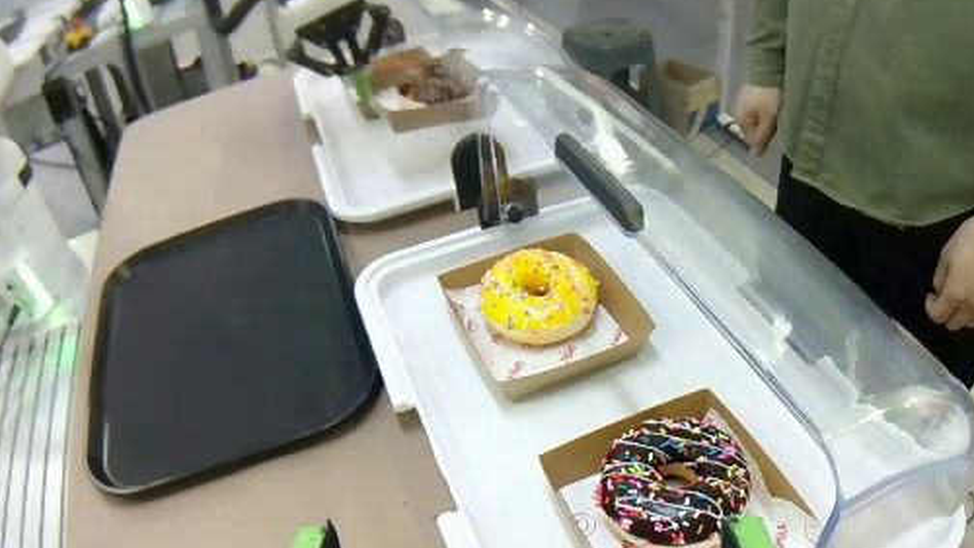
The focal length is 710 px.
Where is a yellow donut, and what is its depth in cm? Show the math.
Location: (538, 293)
Edges: (482, 296), (597, 296)
Span in pixels = 597 - 482 = 115 px
Physical span: about 9.1 cm
Distance from the camera = focal length * physical span / span in pixels = 710 * 9.1 / 115 = 56.2 cm
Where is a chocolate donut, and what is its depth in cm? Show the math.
Location: (676, 478)
Edges: (599, 484), (749, 484)
Span in pixels = 749 - 599 = 150 px
Physical span: about 9.2 cm
Distance from the camera = focal length * physical span / span in pixels = 710 * 9.2 / 150 = 43.5 cm
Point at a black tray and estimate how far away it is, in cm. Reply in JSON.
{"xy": [234, 355], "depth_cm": 56.6}
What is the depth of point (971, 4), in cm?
44.8
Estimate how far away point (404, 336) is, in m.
0.566
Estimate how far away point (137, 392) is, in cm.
53.5
